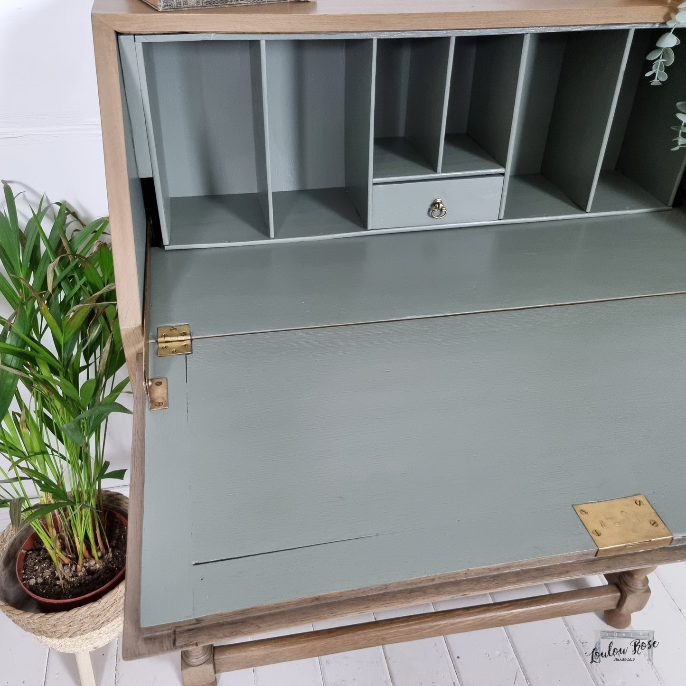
The terracotta plant pot is roughly 14 cm across.
The segment joining the light oak wood trim near (414,626) and the vertical wooden divider near (261,130) has a length of 67 cm.
Measured in 3D, the distance from the terracotta plant pot near (65,601) to the small wooden drawer near (426,196) is 73 cm.
